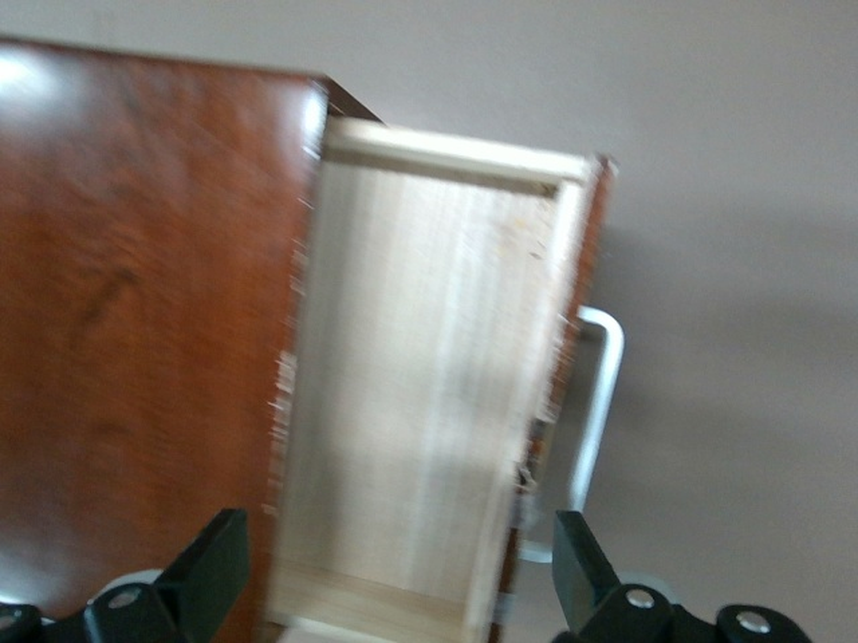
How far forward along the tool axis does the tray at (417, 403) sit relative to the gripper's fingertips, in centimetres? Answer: I'd say 19.8 cm.
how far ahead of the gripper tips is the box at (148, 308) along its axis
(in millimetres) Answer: Around 128 mm forward.
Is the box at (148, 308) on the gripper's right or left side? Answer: Left!
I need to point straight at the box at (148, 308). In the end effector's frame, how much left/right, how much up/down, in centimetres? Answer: It's 14.8 cm left and 6.2 cm up.
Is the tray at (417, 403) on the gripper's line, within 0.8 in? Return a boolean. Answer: True
